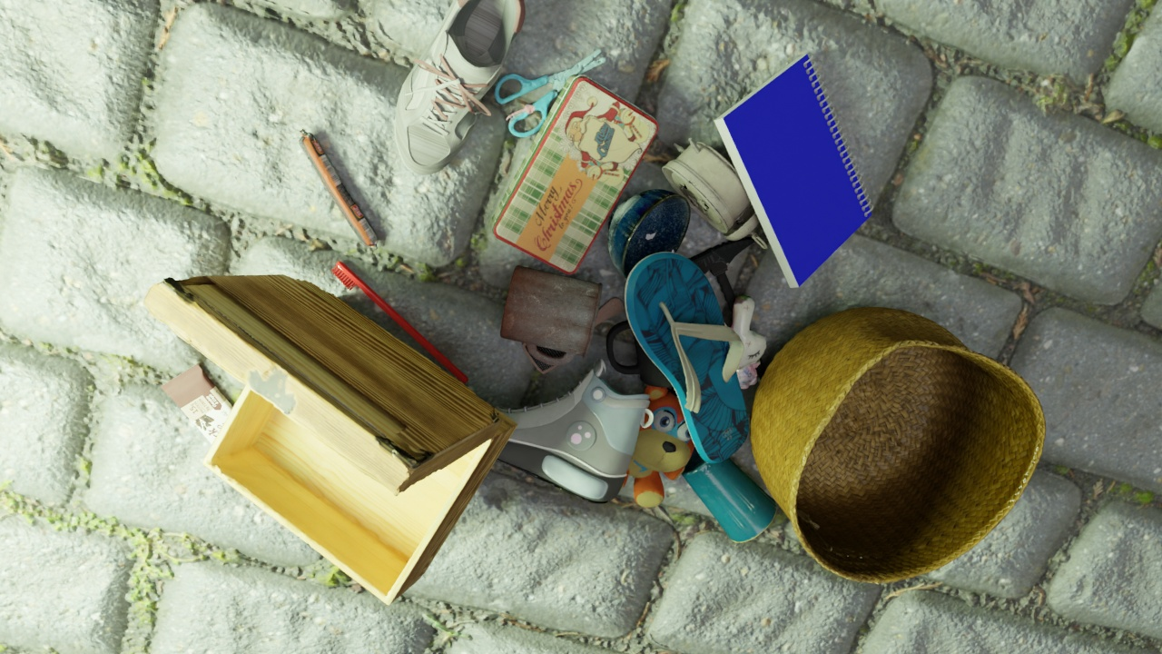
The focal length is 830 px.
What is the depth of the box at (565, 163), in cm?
94.7
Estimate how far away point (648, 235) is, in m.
0.932
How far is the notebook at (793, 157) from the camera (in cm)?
94.4
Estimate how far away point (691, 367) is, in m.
0.927
